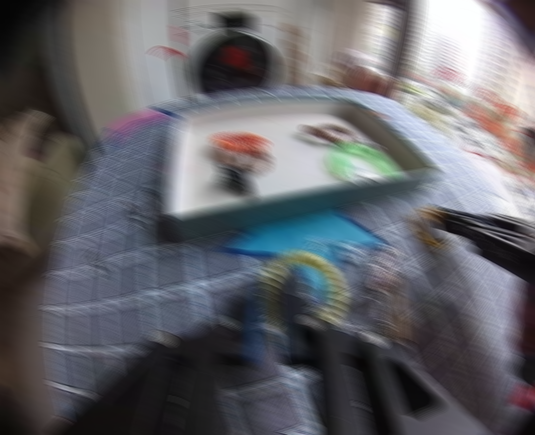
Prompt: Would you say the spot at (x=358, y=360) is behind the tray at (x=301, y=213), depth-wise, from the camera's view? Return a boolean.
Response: False

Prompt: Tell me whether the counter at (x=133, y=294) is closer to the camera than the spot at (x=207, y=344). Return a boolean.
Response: False

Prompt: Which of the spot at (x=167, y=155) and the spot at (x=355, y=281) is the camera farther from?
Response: The spot at (x=167, y=155).

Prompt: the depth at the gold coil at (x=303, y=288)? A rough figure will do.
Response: 14 centimetres.

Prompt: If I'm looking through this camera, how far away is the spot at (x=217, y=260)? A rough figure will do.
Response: 15 centimetres.

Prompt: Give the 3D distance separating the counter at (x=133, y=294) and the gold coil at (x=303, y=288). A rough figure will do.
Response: 13 centimetres.

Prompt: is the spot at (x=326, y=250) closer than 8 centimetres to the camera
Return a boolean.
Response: False

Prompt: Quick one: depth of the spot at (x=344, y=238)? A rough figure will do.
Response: 17 centimetres.

